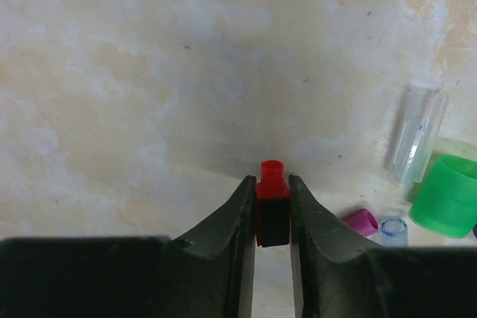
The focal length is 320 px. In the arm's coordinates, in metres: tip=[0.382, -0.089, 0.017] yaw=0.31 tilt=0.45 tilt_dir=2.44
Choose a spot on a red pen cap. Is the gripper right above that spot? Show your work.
Red pen cap: at (272, 172)
Where the gripper would land: (273, 184)
Error right in the image ≈ 0.001 m
Error up in the image ≈ 0.011 m
Image right, in the arm's axes = (cos(yaw), sin(yaw)) = (cos(0.31), sin(0.31)) = (0.952, 0.305)
Image up, in the arm's axes = (-sin(yaw), cos(yaw)) = (-0.305, 0.952)
Move = error right * image right + error up * image up = 0.001 * (0.952, 0.305) + 0.011 * (-0.305, 0.952) = (-0.002, 0.011) m
New position = tip + move = (0.382, -0.089) + (-0.002, 0.011) = (0.380, -0.078) m
Distance to move = sqrt((-0.002)^2 + 0.011^2) = 0.011 m
Lined up (within 0.02 m)? 0.011 < 0.02, so yes
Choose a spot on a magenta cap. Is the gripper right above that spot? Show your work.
Magenta cap: at (361, 221)
Where the gripper would land: (273, 184)
Error right in the image ≈ 0.043 m
Error up in the image ≈ -0.015 m
Image right, in the arm's axes = (cos(yaw), sin(yaw)) = (cos(0.31), sin(0.31)) = (0.952, 0.305)
Image up, in the arm's axes = (-sin(yaw), cos(yaw)) = (-0.305, 0.952)
Move = error right * image right + error up * image up = 0.043 * (0.952, 0.305) + (-0.015) * (-0.305, 0.952) = (0.046, -0.001) m
New position = tip + move = (0.382, -0.089) + (0.046, -0.001) = (0.428, -0.090) m
Distance to move = sqrt(0.046^2 + (-0.001)^2) = 0.046 m
Lined up (within 0.02 m)? 0.046 >= 0.02, so no
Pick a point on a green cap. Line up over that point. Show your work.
Green cap: at (457, 194)
Where the gripper would land: (273, 184)
Error right in the image ≈ 0.077 m
Error up in the image ≈ 0.011 m, ignoring height (the point only appears below the landing spot because of the viewpoint)
Image right, in the arm's axes = (cos(yaw), sin(yaw)) = (cos(0.31), sin(0.31)) = (0.952, 0.305)
Image up, in the arm's axes = (-sin(yaw), cos(yaw)) = (-0.305, 0.952)
Move = error right * image right + error up * image up = 0.077 * (0.952, 0.305) + 0.011 * (-0.305, 0.952) = (0.070, 0.034) m
New position = tip + move = (0.382, -0.089) + (0.070, 0.034) = (0.452, -0.055) m
Distance to move = sqrt(0.070^2 + 0.034^2) = 0.078 m
Lined up before moving (within 0.02 m)? 0.078 >= 0.02, so no
